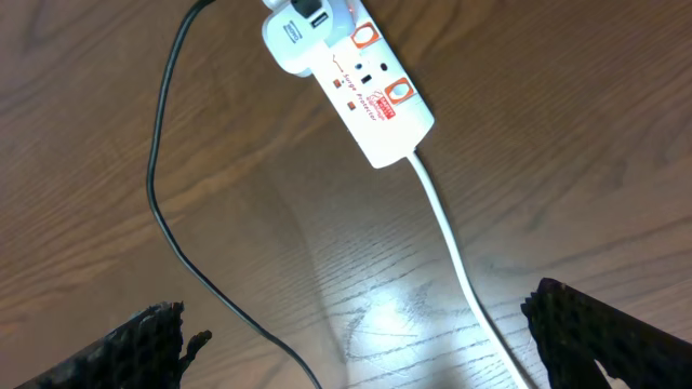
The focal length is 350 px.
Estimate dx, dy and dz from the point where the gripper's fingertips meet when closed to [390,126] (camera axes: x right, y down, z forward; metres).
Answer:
(0.041, -0.090, 0.199)

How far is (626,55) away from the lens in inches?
10.85

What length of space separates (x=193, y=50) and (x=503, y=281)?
368mm

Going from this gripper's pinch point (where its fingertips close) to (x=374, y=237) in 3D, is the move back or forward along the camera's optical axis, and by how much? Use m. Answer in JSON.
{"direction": "forward", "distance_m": 0.243}

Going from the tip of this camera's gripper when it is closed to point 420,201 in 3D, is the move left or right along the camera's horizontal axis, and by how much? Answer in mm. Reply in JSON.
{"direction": "right", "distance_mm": 72}

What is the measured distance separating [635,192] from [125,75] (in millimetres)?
487

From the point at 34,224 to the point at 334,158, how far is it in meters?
0.372

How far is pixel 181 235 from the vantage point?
376mm

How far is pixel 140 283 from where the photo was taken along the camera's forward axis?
1.300 ft

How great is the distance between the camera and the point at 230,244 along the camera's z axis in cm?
36.7

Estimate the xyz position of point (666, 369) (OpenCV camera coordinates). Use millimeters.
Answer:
(52, 28, 56)

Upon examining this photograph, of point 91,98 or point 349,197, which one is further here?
point 91,98

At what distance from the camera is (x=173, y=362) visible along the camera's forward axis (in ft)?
0.299

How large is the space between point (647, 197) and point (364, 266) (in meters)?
0.247

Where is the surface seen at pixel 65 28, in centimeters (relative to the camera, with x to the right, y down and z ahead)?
(-28.8, -17.1, 36.1)

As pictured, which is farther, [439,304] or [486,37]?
[439,304]

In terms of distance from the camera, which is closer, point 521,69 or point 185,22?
point 521,69

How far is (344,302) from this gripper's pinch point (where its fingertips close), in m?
0.271

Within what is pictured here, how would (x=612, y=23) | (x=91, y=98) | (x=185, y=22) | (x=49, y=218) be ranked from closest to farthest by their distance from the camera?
(x=612, y=23) < (x=185, y=22) < (x=91, y=98) < (x=49, y=218)

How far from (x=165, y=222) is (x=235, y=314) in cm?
12.5

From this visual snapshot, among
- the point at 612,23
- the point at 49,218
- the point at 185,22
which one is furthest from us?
the point at 49,218

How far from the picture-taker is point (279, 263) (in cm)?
36.1

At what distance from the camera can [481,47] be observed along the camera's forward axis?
0.294m

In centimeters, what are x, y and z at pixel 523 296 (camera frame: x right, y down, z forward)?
(16.7, 9.6, 32.1)

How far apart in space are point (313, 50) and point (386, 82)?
66mm

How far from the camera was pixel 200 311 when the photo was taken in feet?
1.272

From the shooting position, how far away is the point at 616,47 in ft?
0.905
